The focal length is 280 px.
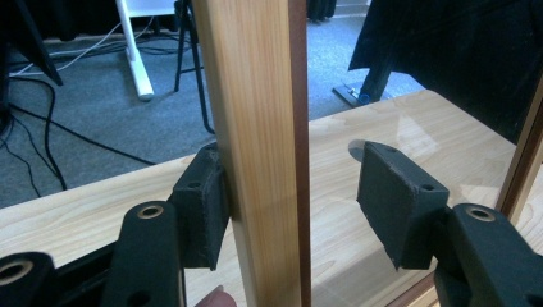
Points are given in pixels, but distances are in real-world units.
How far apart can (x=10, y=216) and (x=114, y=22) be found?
69.29 inches

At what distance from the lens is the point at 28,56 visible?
1199 mm

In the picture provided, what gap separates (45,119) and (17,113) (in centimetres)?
12.9

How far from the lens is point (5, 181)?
3.163 feet

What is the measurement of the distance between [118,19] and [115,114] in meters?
0.775

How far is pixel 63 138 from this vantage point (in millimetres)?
1118

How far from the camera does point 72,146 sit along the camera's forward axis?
109.6 cm

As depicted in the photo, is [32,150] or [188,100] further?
[188,100]

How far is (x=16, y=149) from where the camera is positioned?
1057 millimetres

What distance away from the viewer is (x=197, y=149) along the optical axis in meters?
1.155

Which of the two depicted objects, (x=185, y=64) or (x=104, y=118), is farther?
(x=185, y=64)

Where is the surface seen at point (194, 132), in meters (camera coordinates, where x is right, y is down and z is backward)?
(-0.341, -0.094, -1.223)

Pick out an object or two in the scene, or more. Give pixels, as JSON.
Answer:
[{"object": "frame post", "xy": [256, 147]}]

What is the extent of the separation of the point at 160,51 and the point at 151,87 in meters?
0.358

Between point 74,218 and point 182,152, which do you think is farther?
point 182,152

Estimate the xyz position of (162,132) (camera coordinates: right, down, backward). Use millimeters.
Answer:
(-475, -93, -1202)

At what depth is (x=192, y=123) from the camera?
49.56 inches

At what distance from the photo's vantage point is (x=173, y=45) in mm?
1704
